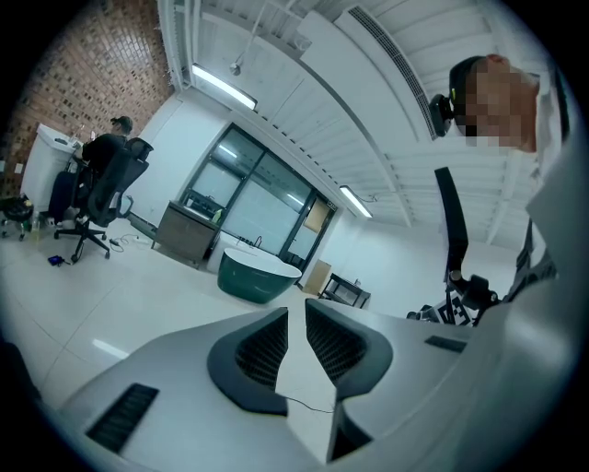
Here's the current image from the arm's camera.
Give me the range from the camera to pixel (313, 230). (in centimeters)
The camera is 391.3 centimeters from pixel (313, 230).
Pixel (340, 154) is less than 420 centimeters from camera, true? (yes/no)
Yes.
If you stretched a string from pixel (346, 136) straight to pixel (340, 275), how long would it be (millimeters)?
roughly 3431 millimeters
